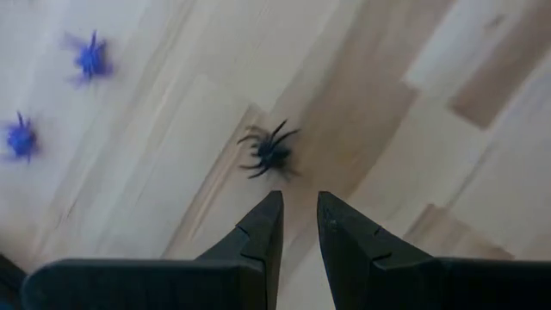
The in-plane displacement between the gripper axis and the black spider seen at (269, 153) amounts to 0.6 in to the left and 0.3 in up.
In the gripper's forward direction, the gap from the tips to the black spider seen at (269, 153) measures 1.5 in.
